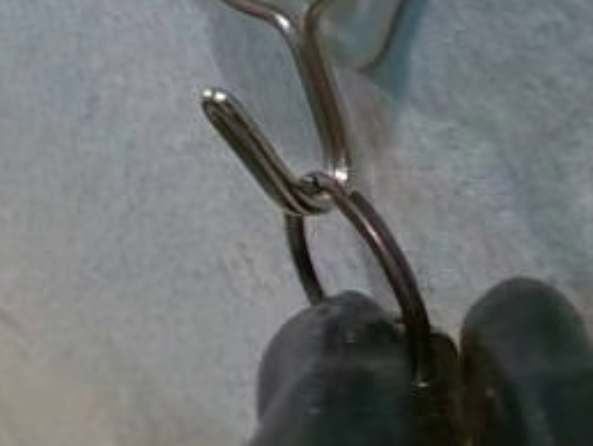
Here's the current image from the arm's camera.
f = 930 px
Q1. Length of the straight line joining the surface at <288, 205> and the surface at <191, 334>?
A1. 76 millimetres

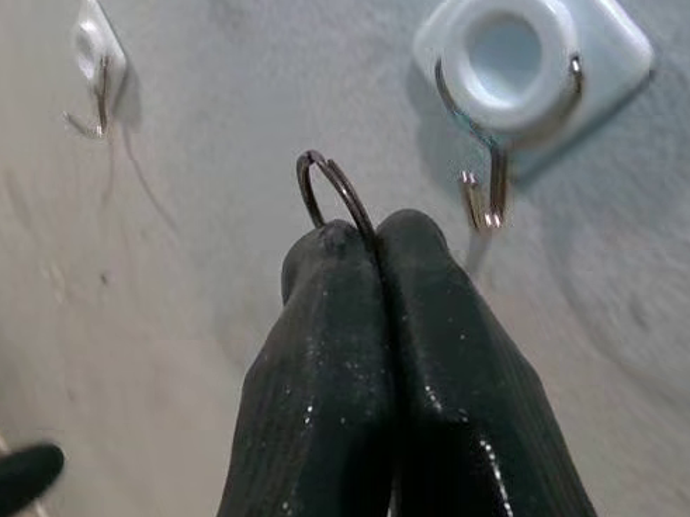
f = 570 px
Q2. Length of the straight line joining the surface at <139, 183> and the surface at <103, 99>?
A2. 46 millimetres

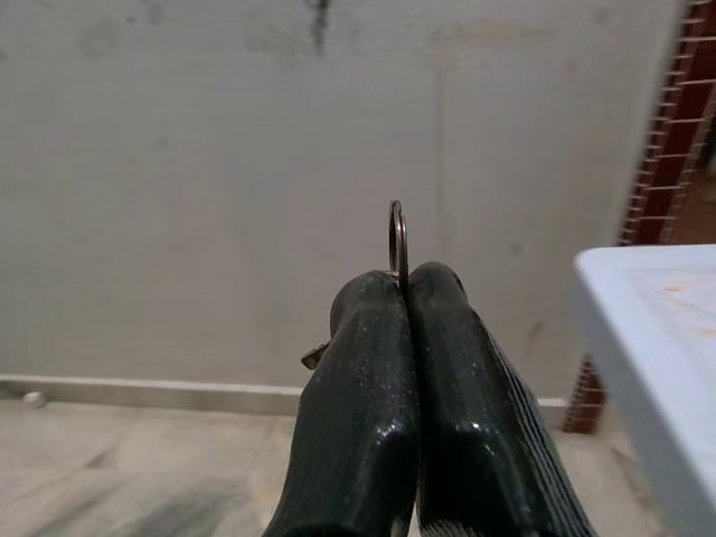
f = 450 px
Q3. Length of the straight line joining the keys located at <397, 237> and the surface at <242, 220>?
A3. 744 millimetres

